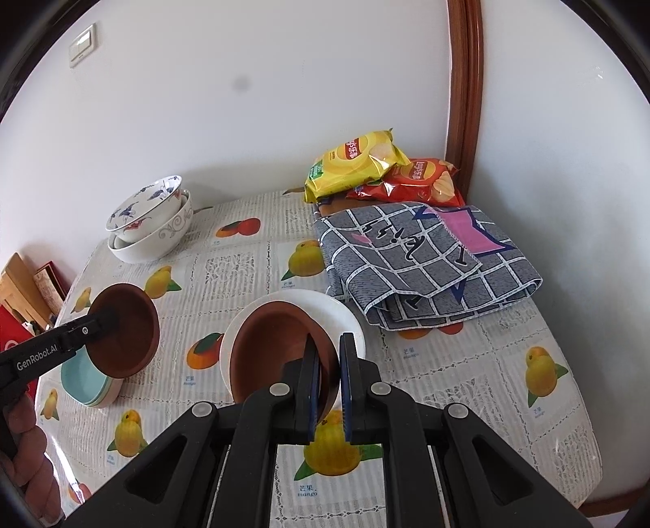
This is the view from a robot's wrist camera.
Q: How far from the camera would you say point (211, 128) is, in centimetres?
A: ~39.6 cm
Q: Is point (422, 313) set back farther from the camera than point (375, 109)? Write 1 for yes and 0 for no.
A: 0
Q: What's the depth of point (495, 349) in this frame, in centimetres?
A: ~23.1 cm
